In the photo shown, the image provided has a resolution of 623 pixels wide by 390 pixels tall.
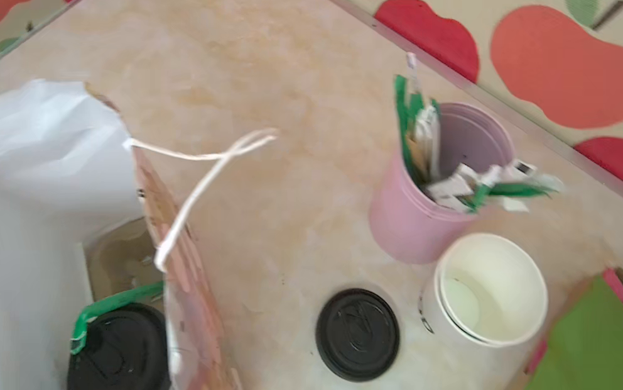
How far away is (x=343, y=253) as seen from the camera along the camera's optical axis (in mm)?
509

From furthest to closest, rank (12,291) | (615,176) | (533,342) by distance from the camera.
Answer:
(615,176) > (533,342) > (12,291)

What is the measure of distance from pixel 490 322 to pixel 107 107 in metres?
0.338

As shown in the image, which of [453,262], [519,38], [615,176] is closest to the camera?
[453,262]

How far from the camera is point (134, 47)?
60.9 cm

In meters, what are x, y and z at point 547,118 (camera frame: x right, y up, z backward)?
(0.323, 0.099, -0.599)

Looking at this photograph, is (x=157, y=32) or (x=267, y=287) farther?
(x=157, y=32)

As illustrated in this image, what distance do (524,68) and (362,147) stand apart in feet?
0.768

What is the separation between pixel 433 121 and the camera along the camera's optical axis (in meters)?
0.313

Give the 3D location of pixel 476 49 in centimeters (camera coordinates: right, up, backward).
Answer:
(22.8, 19.0, -59.6)

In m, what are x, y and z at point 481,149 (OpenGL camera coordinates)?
(0.165, 0.042, -0.423)

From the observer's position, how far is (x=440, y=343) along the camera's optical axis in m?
0.475

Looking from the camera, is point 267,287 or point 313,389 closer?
point 313,389

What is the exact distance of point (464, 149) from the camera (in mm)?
435

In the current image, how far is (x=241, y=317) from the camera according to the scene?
0.474 metres

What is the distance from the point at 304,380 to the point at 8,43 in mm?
667

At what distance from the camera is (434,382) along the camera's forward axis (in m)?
0.461

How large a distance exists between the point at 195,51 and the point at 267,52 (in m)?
0.106

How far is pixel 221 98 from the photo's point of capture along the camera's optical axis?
582mm

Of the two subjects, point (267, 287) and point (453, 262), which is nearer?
point (453, 262)

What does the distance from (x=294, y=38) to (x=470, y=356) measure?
0.458m

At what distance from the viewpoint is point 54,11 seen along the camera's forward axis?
68.3 centimetres

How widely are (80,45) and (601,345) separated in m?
0.739
